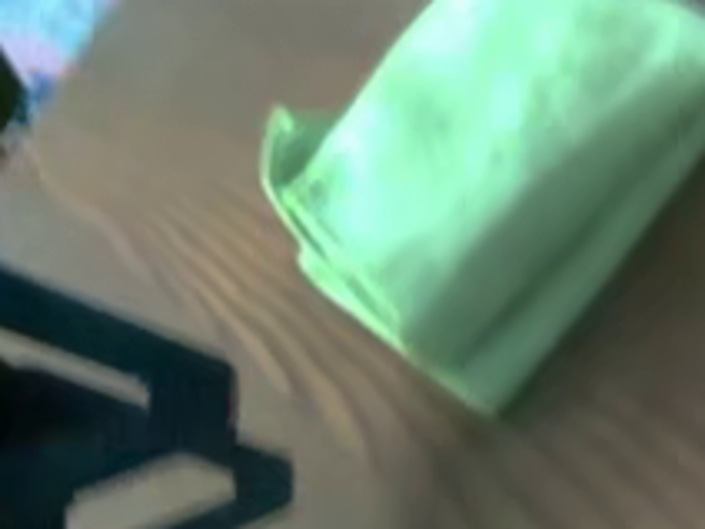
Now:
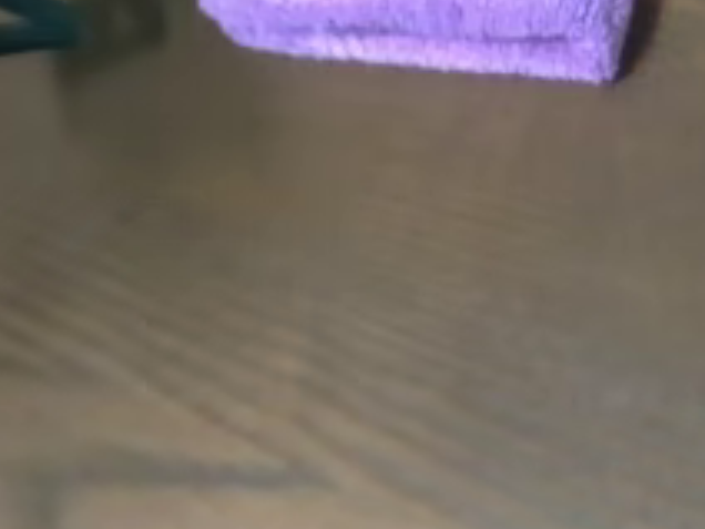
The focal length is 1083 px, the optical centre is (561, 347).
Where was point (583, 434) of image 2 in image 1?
out of view
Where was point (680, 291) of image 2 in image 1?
out of view
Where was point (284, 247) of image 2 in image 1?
out of view
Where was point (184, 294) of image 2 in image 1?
out of view
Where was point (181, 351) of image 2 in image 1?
out of view
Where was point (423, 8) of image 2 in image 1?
out of view
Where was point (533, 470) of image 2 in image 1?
out of view
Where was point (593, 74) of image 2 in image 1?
out of view
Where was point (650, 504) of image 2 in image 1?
out of view
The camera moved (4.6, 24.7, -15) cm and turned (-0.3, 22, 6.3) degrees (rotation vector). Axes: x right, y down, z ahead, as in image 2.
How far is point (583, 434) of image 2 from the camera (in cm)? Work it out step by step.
Same point in image 1: out of view, so can't triangulate
Depth by eye ~ 30.0 cm
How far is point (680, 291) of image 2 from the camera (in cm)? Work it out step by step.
Same point in image 1: out of view, so can't triangulate
Depth by eye ~ 30.7 cm
